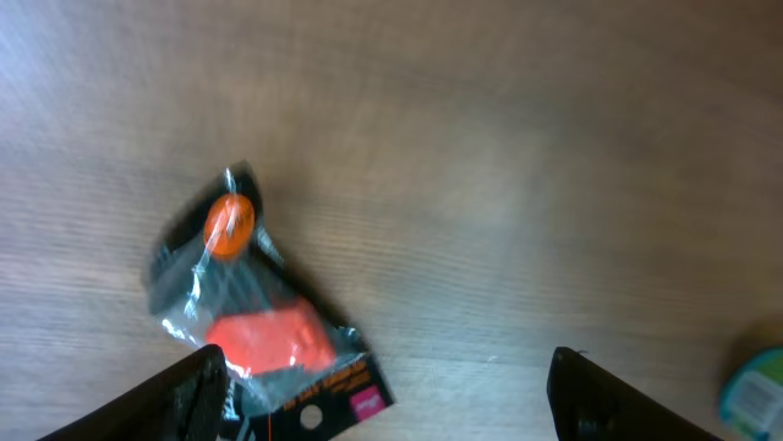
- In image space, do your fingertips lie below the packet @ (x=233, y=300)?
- Yes
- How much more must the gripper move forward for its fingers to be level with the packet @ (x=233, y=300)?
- Roughly 0.049 meters
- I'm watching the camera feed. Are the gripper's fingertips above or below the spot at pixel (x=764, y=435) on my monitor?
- Above
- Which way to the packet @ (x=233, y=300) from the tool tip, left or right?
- Left
